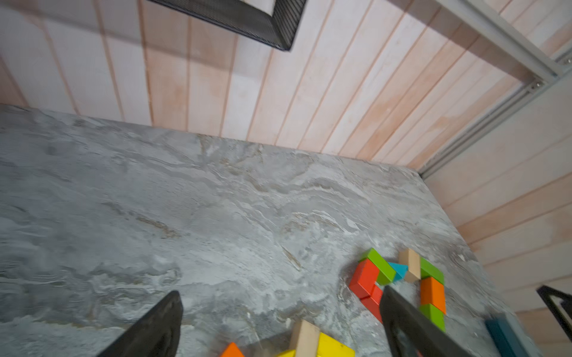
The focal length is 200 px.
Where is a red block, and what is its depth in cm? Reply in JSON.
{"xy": [362, 283], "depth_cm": 35.1}
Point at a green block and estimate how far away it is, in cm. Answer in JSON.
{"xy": [386, 275], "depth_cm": 37.9}
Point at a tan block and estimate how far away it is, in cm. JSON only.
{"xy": [410, 259], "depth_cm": 42.7}
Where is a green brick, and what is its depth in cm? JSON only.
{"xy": [430, 270], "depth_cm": 42.9}
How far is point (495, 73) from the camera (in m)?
0.507
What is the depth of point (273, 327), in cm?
28.9
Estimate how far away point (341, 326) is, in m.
0.326
